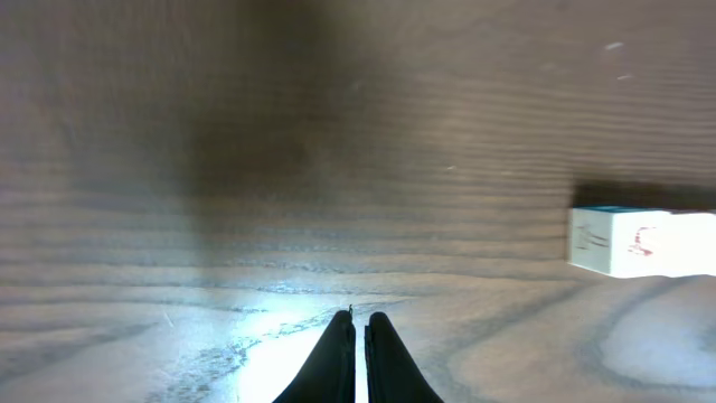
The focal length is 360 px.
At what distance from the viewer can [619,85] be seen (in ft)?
0.640

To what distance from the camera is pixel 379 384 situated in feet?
0.198

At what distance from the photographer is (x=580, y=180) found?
193 millimetres

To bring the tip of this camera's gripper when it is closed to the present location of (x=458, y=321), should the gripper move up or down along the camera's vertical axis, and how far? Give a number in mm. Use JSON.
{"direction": "down", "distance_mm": 26}

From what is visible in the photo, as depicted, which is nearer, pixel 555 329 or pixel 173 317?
pixel 173 317

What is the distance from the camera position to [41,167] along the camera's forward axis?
0.130 m

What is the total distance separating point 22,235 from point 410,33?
0.566 feet

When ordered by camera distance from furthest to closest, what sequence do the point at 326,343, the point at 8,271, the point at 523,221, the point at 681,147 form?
1. the point at 681,147
2. the point at 523,221
3. the point at 8,271
4. the point at 326,343

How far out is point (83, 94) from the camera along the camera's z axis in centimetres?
13.2

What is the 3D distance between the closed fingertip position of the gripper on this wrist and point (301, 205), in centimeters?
7.3

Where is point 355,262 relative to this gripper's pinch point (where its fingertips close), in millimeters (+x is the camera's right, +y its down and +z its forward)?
(-1, -7, 69)

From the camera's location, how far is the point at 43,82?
129 mm

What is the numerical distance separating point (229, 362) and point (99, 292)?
0.189 feet

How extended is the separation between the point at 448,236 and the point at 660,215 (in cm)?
10.0

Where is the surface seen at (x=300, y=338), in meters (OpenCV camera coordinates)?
(-0.026, 0.060, 0.160)

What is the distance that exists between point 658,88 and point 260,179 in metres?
0.223

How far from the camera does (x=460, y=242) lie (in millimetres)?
177

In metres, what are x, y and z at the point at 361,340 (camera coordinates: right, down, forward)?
(0.001, 0.064, 0.168)

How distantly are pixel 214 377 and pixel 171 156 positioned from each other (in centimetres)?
9.3

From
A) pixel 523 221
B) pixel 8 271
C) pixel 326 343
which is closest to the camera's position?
pixel 326 343

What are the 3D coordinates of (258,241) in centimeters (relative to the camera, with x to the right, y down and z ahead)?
(-4.2, 1.6, 15.2)

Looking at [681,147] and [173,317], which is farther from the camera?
[681,147]

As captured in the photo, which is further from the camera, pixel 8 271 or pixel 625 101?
pixel 625 101

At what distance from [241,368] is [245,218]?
64mm

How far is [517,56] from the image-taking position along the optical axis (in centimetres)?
17.8

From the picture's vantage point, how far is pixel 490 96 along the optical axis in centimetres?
17.6

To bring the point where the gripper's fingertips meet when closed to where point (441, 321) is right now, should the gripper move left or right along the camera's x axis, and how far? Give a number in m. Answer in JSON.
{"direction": "right", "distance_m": 0.041}
